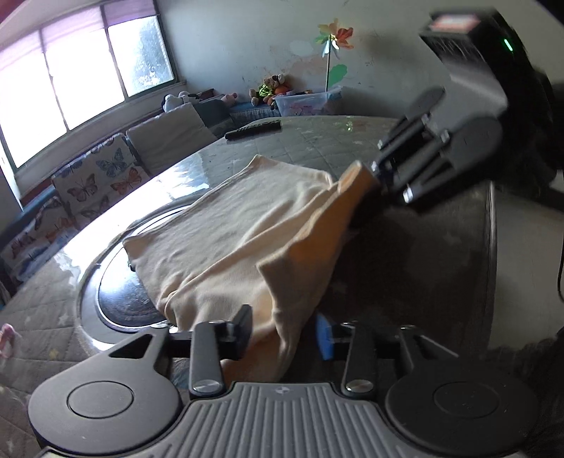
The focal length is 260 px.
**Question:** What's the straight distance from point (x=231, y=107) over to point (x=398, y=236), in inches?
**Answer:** 92.4 inches

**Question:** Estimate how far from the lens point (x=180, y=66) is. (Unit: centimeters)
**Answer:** 229.6 centimeters

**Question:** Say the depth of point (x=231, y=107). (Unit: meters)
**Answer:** 2.123 meters

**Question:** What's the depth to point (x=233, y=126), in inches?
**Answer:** 82.8 inches

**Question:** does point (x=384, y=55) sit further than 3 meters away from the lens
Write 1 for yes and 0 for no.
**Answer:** 0

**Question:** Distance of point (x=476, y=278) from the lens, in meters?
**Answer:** 0.184 meters

